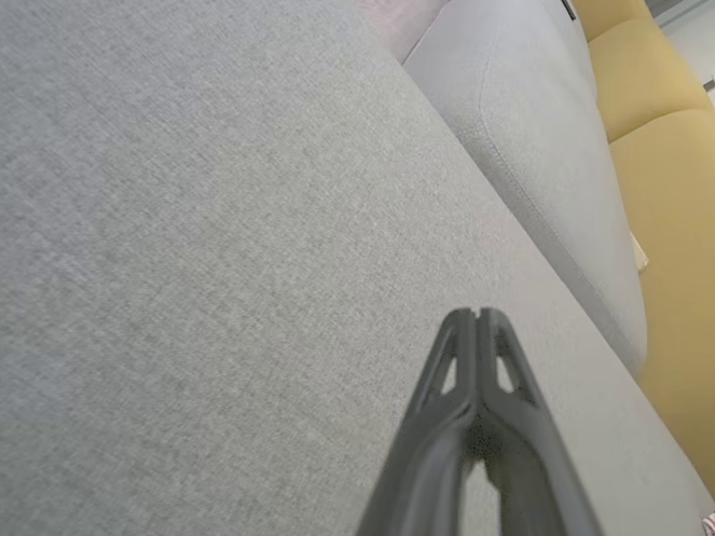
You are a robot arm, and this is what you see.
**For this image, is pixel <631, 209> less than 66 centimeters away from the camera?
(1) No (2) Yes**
(1) No

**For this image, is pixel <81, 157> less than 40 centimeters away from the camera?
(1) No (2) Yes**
(2) Yes

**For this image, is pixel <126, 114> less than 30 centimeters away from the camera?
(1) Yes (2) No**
(1) Yes

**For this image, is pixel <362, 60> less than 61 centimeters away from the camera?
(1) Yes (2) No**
(1) Yes

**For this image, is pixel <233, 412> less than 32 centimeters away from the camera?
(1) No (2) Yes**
(2) Yes

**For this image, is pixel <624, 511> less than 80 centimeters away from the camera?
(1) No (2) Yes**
(2) Yes

